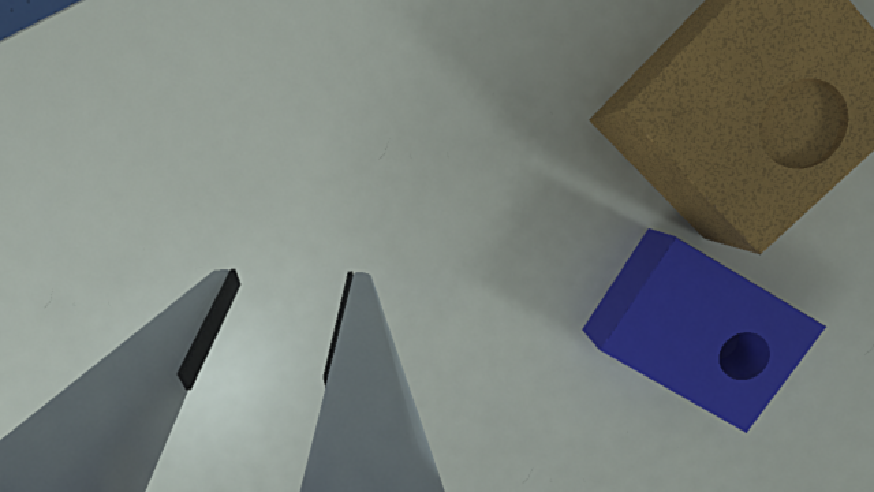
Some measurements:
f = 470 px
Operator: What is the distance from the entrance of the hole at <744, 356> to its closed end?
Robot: 2 centimeters
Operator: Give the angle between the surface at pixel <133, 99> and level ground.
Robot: 0°
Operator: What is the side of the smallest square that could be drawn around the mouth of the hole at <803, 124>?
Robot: 3 centimeters
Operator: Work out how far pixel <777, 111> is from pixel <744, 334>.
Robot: 10 centimeters
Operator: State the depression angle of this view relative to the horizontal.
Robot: 80°
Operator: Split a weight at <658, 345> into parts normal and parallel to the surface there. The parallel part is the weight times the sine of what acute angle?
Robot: 0°
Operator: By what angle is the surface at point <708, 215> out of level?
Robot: 90°
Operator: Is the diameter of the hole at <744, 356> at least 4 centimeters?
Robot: No
